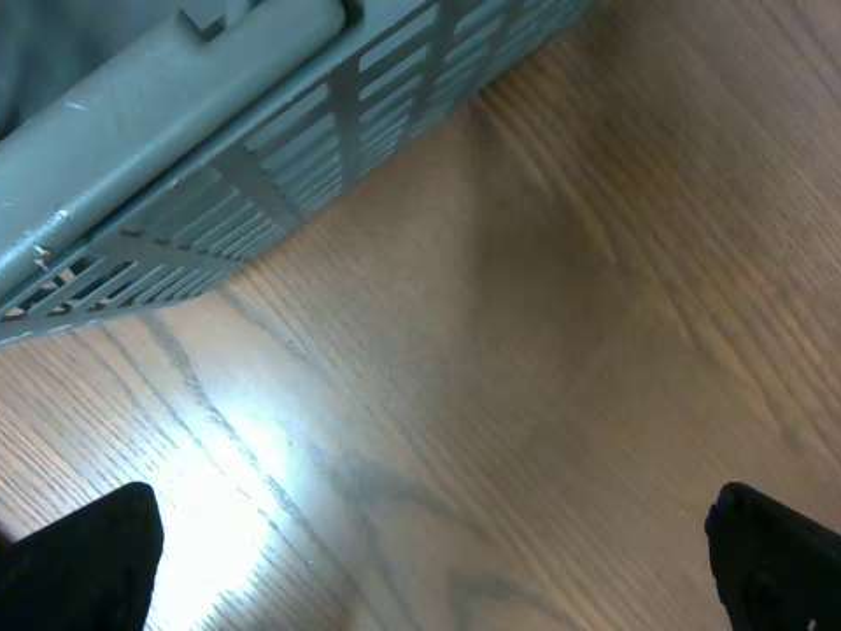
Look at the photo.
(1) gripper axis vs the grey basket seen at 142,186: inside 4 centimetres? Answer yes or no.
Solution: No
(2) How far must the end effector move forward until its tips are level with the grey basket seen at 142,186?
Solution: Around 4.4 centimetres
